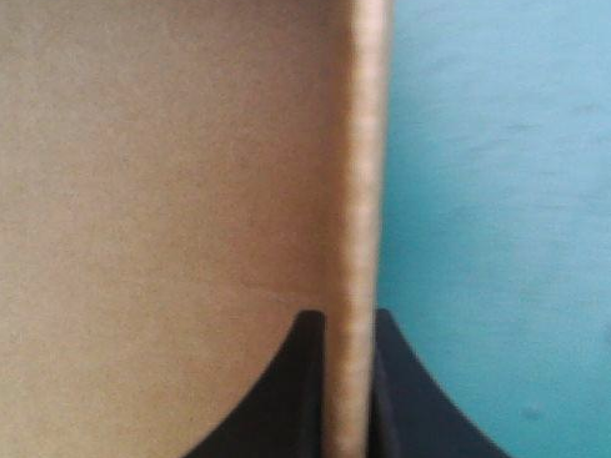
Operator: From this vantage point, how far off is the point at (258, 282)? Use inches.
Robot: Its depth is about 6.9 inches.
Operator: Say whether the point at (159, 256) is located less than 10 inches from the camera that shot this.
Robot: Yes
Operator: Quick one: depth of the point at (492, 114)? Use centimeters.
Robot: I'd say 19.4 centimeters.
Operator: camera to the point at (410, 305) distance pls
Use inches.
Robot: Estimated at 8.3 inches.
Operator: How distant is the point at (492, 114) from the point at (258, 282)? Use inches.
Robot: Close to 3.6 inches.
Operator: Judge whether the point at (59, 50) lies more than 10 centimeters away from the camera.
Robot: Yes
